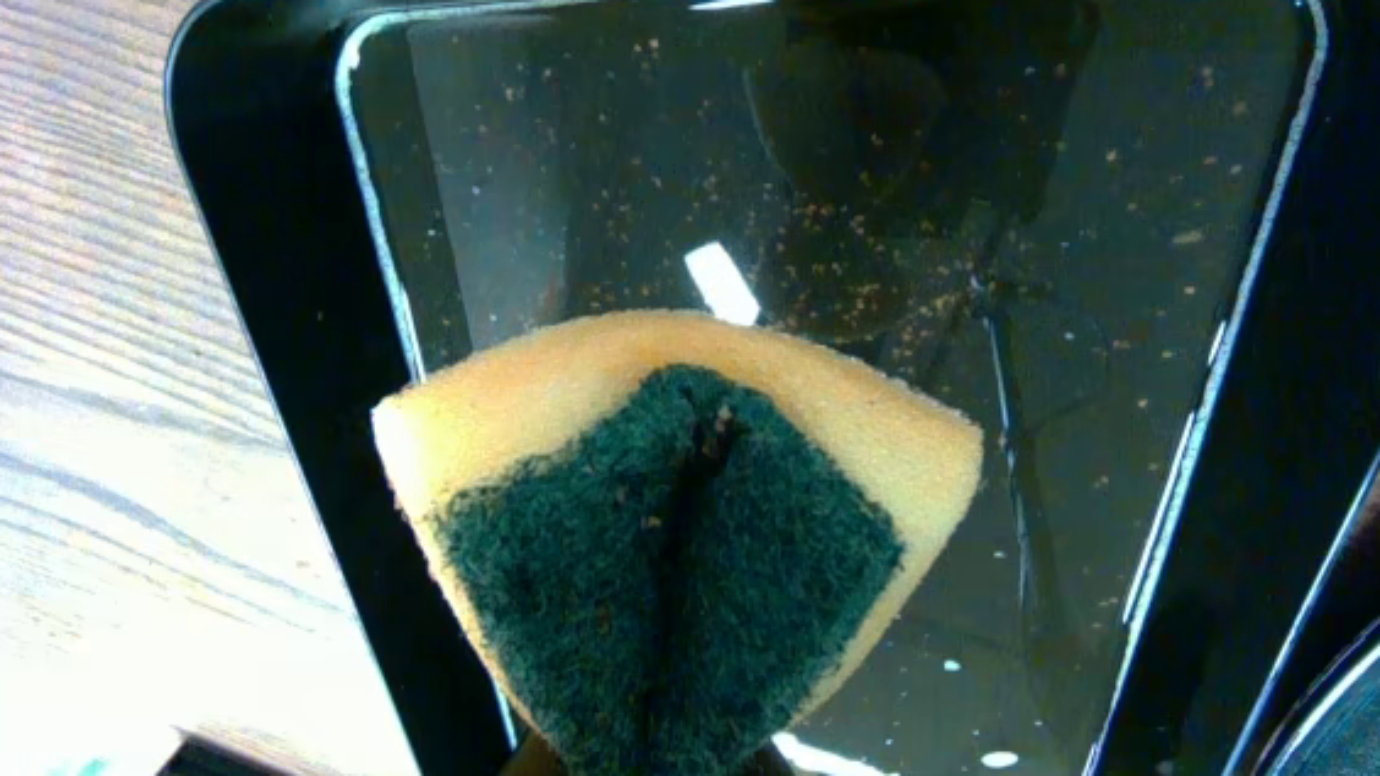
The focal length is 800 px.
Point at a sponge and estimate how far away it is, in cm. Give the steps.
Pixel: (683, 493)
Edge pixels: (508, 343), (843, 678)
Size in the image = √((843 − 508)² + (678 − 343)²) = 474 px
Physical size ≈ 4.5 cm
Depth = focal length × physical size / size in the image = 800 × 4.5 / 474 = 7.6 cm
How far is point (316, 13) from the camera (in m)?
0.143
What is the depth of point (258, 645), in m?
0.302
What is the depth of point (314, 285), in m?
0.167
